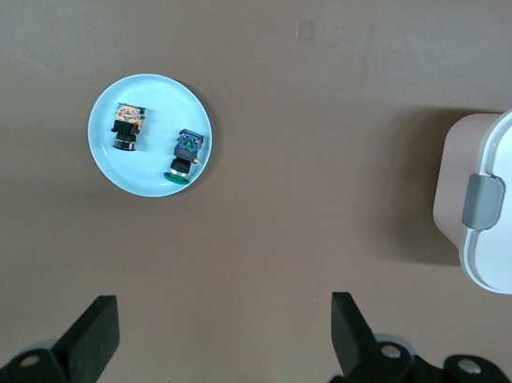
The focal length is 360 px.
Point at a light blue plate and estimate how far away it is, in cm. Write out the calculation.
Position in the image: (173, 109)
Edges: (105, 90), (194, 180)
Size in the image = √((194 - 105)² + (180 - 90)²) = 127 px
Real size ≈ 18.5 cm
Distance = focal length · real size / size in the image = 360 · 18.5 / 127 = 52.4 cm
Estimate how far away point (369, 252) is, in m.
0.591
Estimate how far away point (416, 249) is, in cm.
58.9
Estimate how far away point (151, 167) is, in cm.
56.1
